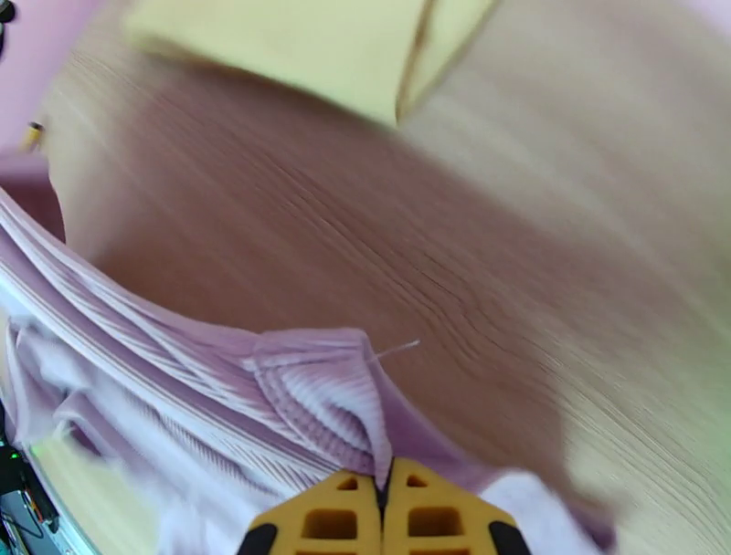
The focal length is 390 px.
Question: Give me the range from the camera to point 212,97.
Answer: 20.0 cm

Question: I'm wondering how far point 672,278 is from point 299,279.
Answer: 18.3 cm

Question: Estimate the camera's range to point 299,279.
Answer: 18.2 cm

